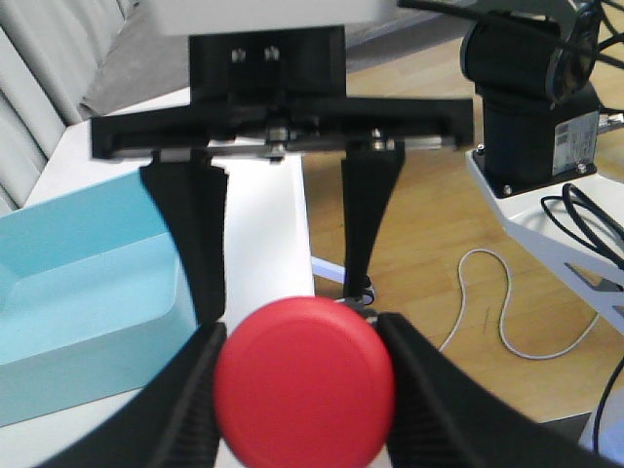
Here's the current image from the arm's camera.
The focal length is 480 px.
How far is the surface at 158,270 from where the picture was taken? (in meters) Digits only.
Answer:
0.567
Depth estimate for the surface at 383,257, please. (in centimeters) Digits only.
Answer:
144.7
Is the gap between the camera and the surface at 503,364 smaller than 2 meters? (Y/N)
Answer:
Y
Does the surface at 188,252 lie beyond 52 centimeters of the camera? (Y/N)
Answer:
N
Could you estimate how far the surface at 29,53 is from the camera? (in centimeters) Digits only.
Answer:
94.8
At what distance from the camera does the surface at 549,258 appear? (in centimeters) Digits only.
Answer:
44.7
